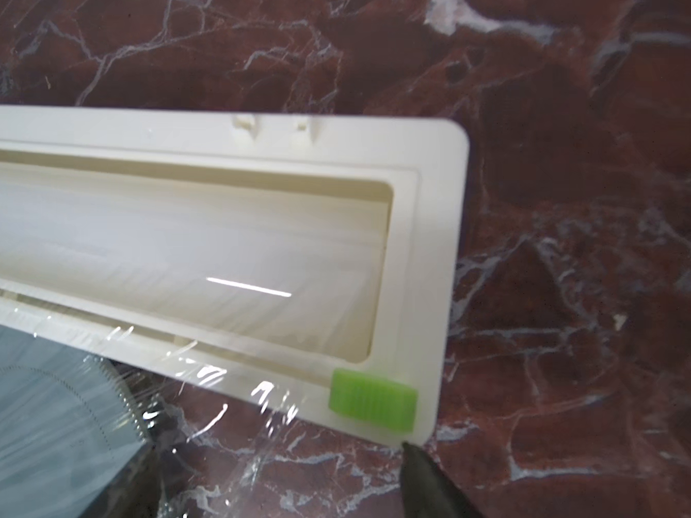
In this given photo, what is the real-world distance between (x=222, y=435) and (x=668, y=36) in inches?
11.13

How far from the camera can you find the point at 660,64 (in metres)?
0.194

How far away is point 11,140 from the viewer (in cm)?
11.8

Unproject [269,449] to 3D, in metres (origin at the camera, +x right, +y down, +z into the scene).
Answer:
(-0.040, 0.092, 0.175)

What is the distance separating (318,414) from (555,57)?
0.656 ft

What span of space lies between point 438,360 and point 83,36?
31.7cm

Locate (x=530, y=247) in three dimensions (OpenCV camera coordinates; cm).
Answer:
(8.4, -0.5, 18.4)

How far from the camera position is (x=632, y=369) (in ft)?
0.569

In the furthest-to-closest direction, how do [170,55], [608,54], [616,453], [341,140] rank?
[170,55] → [608,54] → [616,453] → [341,140]

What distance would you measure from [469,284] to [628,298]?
6.2cm

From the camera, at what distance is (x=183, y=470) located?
0.175 m

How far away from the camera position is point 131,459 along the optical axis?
77mm

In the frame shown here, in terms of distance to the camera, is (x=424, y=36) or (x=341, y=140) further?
(x=424, y=36)

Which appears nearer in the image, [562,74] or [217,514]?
[217,514]

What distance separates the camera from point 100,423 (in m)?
0.170

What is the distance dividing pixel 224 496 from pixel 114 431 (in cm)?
6.8

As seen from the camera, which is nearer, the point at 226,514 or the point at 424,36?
the point at 226,514

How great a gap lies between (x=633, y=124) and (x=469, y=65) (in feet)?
0.252

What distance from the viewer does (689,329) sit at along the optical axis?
175 millimetres

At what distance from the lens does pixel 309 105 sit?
20.5 centimetres

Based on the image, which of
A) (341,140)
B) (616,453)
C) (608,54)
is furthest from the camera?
(608,54)

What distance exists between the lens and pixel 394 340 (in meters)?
0.107

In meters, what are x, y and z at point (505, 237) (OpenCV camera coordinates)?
(0.074, -0.009, 0.186)
